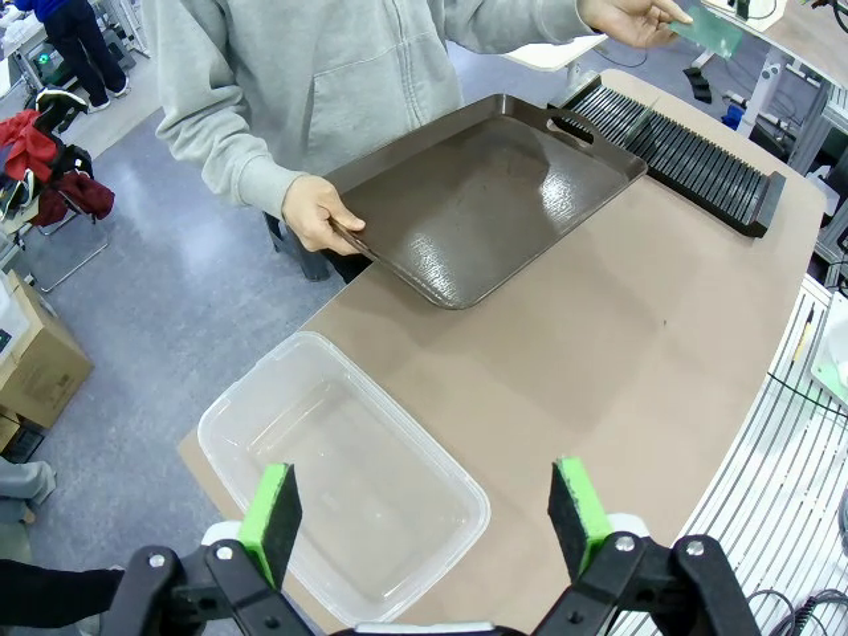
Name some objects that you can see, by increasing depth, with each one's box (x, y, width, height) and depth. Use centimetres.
clear plastic container: [199, 333, 291, 292]; 55.9 cm
black dish rack: [564, 77, 222, 160]; 76.7 cm
cardboard box: [0, 273, 93, 155]; 144.3 cm
red jacket: [30, 172, 85, 55]; 188.8 cm

